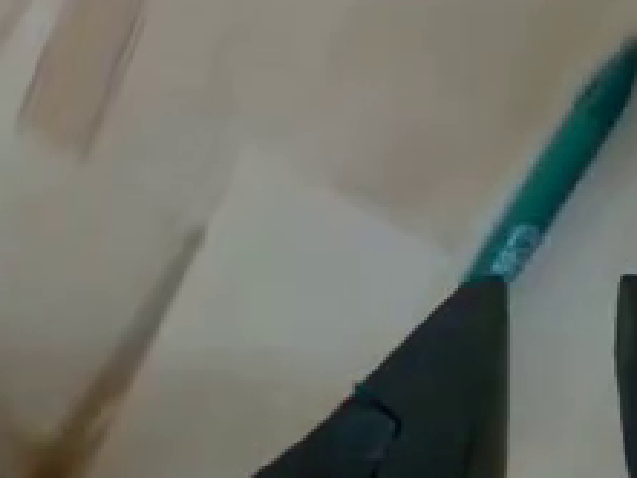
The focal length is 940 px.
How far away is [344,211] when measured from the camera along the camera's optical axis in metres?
0.188

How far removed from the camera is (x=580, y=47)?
16.3cm

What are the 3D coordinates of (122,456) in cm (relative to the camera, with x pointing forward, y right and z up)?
(22.5, -4.2, -4.8)

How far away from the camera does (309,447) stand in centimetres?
6.8

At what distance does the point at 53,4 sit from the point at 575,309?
11.9 centimetres

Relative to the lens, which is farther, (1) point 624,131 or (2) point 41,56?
(2) point 41,56

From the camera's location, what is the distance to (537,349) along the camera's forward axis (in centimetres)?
18.7

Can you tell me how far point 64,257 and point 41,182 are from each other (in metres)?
0.017

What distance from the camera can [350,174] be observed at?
185 millimetres

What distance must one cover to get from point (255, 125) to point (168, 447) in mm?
79

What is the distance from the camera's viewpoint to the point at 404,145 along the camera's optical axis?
0.180m

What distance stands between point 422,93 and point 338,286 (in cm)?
4.4

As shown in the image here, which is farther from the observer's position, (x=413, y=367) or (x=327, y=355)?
(x=327, y=355)

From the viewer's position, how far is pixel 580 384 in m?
0.186

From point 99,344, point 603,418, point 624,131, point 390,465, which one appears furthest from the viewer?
point 99,344

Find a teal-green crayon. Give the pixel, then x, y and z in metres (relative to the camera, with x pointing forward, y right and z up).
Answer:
(563, 162), at (0.169, 0.046, 0.014)

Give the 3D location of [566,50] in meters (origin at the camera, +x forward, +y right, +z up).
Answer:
(0.164, 0.045, 0.034)

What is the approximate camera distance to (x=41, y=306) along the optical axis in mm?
217
